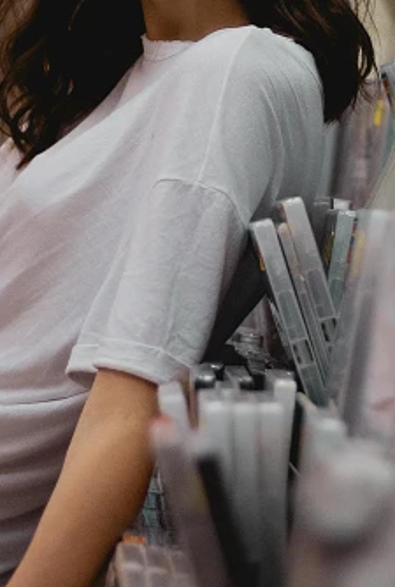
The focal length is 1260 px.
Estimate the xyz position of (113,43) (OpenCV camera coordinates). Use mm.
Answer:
(-94, -280, 1386)

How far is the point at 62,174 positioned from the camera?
3.73 feet

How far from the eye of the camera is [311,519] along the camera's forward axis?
1.55ft

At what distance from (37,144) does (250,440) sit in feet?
2.20

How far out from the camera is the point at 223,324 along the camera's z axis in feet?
3.73

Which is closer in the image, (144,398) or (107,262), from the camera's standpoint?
(144,398)

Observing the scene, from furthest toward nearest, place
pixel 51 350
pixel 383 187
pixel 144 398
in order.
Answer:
pixel 383 187 > pixel 51 350 > pixel 144 398

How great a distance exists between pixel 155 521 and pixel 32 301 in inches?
9.0

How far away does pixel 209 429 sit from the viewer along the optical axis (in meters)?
0.69

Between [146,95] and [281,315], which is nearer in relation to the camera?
[281,315]

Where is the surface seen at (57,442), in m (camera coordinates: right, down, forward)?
(-0.12, 0.13, 1.11)

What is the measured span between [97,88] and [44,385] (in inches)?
15.6

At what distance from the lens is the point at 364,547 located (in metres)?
0.46

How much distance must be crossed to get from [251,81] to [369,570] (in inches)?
24.0

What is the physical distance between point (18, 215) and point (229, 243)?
0.26 m

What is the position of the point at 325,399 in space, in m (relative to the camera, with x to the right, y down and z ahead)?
(0.09, 0.07, 0.91)

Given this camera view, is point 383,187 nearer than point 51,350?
No

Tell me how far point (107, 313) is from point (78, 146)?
0.22 metres

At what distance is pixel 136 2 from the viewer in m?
1.41

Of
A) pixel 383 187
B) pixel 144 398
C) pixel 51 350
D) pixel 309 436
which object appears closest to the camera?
pixel 309 436

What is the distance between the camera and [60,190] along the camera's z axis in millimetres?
1122

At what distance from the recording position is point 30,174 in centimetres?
115

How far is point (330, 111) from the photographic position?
4.34 ft
